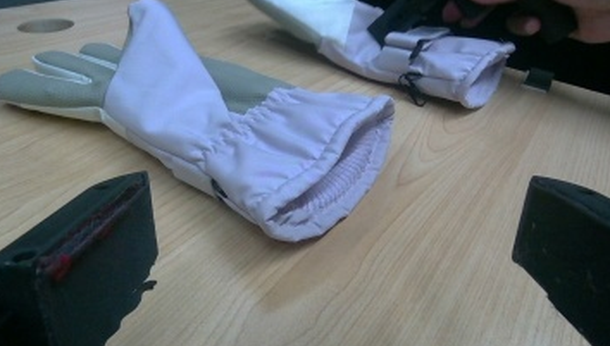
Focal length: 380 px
> Which is farther out, point (x=326, y=71) or point (x=61, y=117)?
point (x=326, y=71)
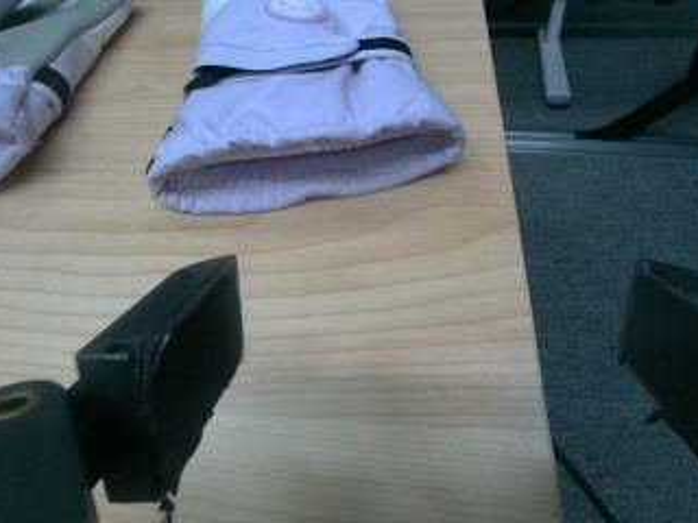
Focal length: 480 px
> Which is farther out, point (x=241, y=86) or point (x=504, y=57)?
point (x=504, y=57)
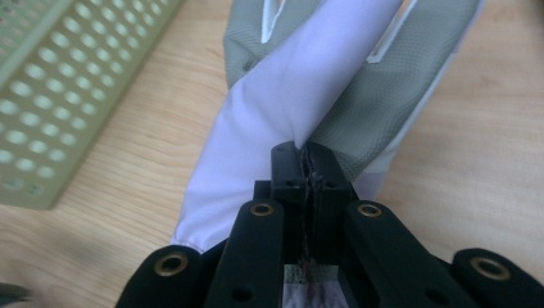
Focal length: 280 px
> Which is farther out, point (x=23, y=176) or point (x=499, y=116)?
point (x=23, y=176)
